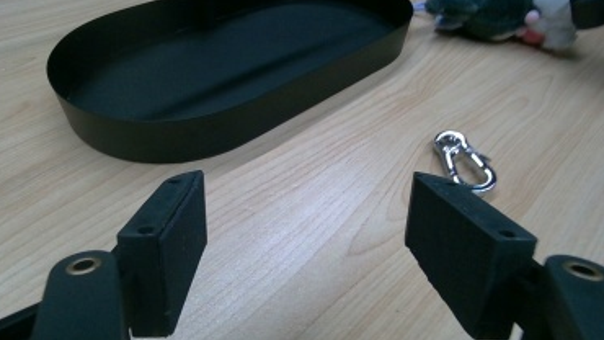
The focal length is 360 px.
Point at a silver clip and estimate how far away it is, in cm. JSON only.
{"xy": [451, 146], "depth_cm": 20.9}
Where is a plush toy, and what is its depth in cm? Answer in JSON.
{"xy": [497, 8], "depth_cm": 29.8}
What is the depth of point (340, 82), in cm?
25.2
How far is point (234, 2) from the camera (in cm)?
33.0
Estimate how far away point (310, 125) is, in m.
0.231
